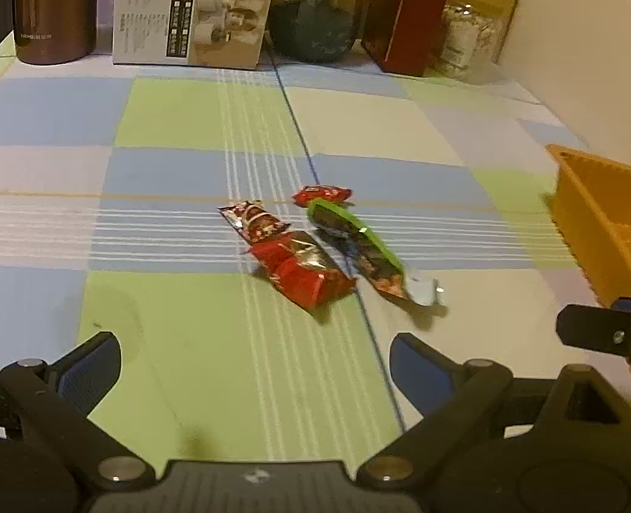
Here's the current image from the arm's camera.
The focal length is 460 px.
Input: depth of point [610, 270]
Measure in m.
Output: About 0.318 meters.
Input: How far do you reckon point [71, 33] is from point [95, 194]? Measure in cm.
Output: About 28.1 centimeters.
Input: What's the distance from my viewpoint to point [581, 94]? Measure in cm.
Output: About 59.4 centimeters.
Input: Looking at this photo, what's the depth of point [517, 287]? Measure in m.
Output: About 0.338 meters.
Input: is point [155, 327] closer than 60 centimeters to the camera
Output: Yes.
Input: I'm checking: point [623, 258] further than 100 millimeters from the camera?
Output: Yes.
